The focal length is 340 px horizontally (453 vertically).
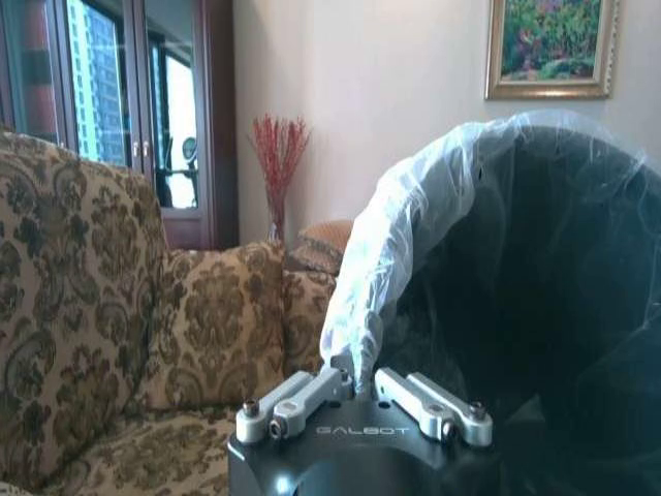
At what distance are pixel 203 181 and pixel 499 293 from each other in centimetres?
213.7

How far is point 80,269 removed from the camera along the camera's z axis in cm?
83.4

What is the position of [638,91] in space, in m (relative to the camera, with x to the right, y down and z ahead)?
(1.996, -0.792, 2.203)

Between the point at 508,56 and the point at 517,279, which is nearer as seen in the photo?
the point at 517,279

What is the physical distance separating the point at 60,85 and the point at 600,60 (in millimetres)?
3507

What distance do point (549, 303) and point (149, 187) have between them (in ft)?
4.009

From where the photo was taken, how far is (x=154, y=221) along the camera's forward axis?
3.753ft

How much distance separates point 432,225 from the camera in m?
0.197

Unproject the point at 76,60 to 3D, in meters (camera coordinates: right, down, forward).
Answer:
(-1.671, -0.924, 2.140)

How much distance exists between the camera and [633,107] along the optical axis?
7.268 ft

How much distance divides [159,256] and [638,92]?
292.0 cm

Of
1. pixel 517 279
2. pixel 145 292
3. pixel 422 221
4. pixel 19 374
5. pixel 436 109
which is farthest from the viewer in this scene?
pixel 436 109

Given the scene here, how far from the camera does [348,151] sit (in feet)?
7.939

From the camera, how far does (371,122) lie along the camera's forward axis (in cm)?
238.6

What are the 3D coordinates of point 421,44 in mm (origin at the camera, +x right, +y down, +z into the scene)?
(592, -1070, 2302)

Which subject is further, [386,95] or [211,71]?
[386,95]

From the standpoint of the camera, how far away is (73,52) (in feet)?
6.997

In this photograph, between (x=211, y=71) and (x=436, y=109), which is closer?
(x=211, y=71)

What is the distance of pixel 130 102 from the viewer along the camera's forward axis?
209.3cm

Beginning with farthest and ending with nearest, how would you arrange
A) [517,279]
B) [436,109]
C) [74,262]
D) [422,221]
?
[436,109], [74,262], [517,279], [422,221]

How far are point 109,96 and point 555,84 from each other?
2.946 metres

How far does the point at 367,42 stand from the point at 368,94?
26.2cm

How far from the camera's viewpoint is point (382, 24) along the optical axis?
2.311 meters
